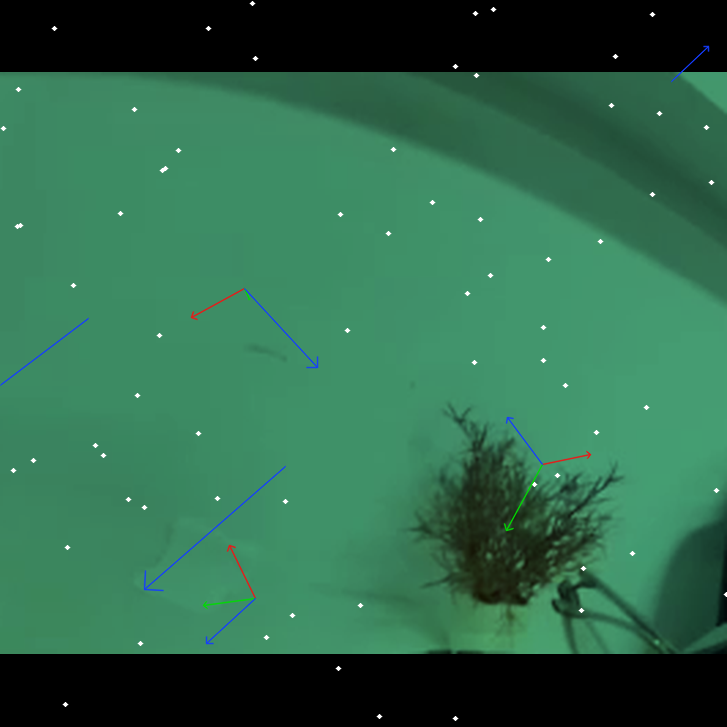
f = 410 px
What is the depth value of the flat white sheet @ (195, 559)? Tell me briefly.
Approximately 48 centimetres.
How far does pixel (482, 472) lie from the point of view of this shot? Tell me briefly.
Its depth is about 44 centimetres.
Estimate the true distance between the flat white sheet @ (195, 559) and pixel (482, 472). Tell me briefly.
37 centimetres or so.
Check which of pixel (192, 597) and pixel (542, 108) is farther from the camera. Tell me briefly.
I'd go with pixel (542, 108).
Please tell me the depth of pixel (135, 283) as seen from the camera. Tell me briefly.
Around 48 centimetres.
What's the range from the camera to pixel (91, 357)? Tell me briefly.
Roughly 47 centimetres.
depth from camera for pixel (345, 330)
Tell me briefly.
Its depth is about 50 centimetres.
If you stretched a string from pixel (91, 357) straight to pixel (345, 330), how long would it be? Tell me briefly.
About 30 centimetres, straight-line.
